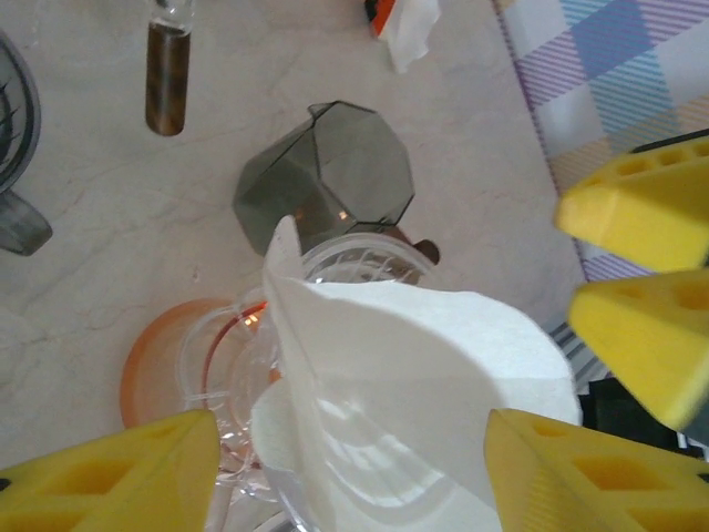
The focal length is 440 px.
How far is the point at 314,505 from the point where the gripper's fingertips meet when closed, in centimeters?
4.1

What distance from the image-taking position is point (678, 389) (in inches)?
4.20

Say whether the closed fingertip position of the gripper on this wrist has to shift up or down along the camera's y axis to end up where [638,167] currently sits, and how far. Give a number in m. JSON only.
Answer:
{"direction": "up", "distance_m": 0.073}

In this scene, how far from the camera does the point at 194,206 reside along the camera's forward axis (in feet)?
0.957

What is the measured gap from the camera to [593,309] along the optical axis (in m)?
0.121

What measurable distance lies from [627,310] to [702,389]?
23 mm

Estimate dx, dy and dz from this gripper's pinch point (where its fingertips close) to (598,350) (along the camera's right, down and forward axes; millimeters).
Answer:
(71, -11, 31)

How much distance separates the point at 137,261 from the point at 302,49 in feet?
0.816

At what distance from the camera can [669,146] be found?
160 mm

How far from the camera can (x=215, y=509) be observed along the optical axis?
0.840 feet

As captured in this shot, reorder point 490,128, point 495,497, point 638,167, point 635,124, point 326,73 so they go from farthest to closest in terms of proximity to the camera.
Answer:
1. point 635,124
2. point 490,128
3. point 326,73
4. point 638,167
5. point 495,497

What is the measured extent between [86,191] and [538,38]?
0.722 metres

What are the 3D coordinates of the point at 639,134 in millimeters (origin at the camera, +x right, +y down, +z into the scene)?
(424, -193, 625)

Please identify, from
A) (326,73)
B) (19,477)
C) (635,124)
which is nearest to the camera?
(19,477)

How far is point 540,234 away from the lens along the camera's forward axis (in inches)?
24.00

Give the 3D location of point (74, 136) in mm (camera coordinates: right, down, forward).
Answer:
(-161, -77, 254)

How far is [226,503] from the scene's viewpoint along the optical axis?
26.0 cm

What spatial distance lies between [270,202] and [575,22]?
64.4 cm

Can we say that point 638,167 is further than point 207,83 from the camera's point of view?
No

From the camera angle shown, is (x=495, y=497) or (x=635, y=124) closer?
(x=495, y=497)

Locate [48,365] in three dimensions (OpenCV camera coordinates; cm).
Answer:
(-15.4, 5.0, 22.2)

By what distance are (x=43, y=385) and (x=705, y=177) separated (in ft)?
0.982

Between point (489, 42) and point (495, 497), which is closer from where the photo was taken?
point (495, 497)

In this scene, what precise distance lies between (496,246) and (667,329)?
43.7 centimetres

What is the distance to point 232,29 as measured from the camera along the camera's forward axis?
0.345 m

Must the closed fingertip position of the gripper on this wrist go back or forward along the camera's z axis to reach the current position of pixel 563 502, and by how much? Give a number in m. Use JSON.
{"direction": "back", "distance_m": 0.031}

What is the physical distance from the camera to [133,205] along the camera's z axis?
267mm
